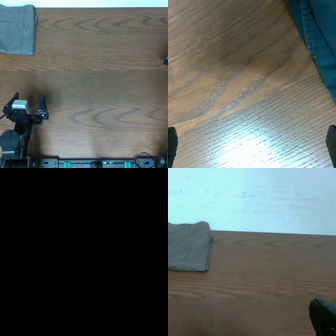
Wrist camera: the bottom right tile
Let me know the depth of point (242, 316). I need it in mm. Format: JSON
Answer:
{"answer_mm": 278}
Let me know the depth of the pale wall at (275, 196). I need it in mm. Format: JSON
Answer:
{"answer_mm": 559}
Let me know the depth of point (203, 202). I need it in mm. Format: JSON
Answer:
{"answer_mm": 525}
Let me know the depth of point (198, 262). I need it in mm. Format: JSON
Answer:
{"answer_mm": 367}
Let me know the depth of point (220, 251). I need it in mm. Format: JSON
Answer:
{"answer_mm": 458}
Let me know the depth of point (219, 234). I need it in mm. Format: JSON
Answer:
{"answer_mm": 555}
